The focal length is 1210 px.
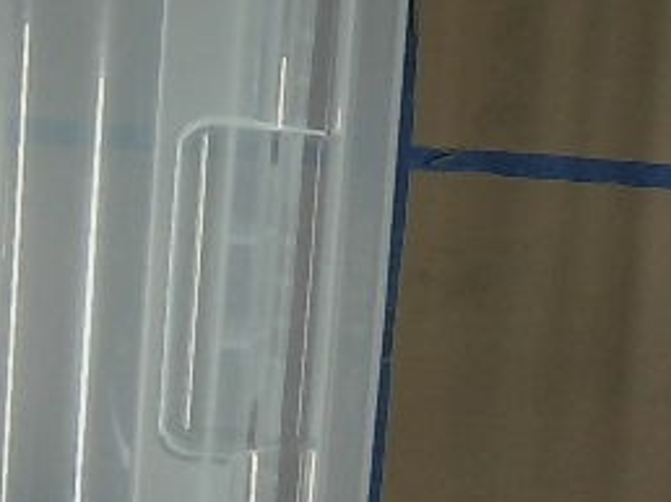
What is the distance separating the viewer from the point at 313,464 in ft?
1.051

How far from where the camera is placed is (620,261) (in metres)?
0.490

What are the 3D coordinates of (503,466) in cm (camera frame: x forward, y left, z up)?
(50.9, -6.9, -8.8)

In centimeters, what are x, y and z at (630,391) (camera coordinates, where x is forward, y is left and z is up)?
(50.1, -12.1, -5.7)

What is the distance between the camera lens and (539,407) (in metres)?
0.503

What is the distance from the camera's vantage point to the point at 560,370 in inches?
19.67

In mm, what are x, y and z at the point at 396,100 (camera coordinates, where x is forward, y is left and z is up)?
(295, -15, 37)

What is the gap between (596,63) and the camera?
47.2cm

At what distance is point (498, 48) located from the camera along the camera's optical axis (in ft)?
1.545

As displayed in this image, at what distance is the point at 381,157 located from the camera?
0.296 m

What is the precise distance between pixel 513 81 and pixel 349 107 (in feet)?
0.637

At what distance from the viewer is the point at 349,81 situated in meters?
0.292

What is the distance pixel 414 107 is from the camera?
476 mm
